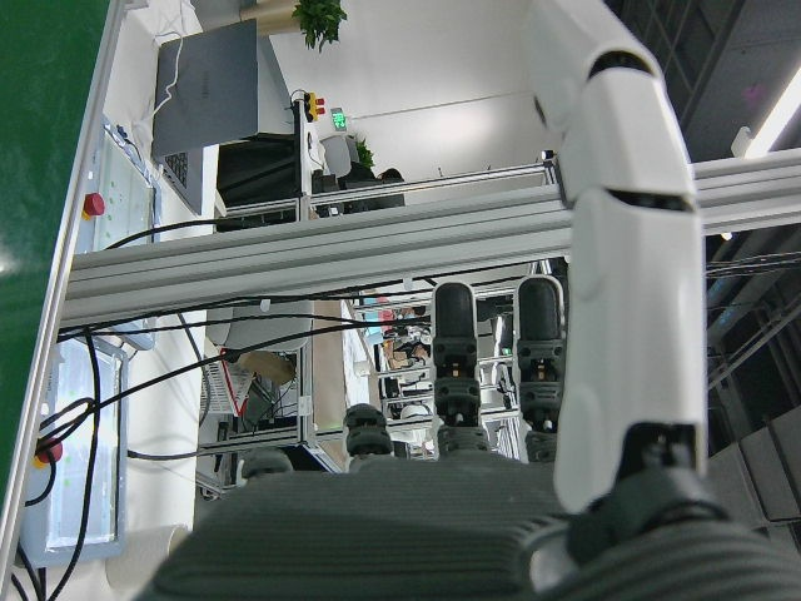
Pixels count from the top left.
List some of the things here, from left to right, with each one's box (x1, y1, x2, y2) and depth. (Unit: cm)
red emergency stop button: [34, 439, 63, 468]; 64.4 cm
aluminum profile beam: [63, 149, 801, 327]; 50.7 cm
white paper roll: [105, 525, 189, 588]; 83.2 cm
gray laptop: [151, 20, 259, 214]; 119.6 cm

